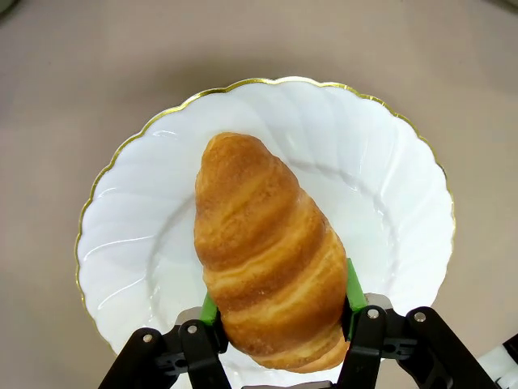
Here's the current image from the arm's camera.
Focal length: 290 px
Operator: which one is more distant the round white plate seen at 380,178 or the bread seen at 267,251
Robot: The round white plate.
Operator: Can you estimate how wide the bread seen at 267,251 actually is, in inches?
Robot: Roughly 2.2 in.
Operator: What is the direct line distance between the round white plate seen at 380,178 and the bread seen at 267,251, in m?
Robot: Roughly 0.075 m.
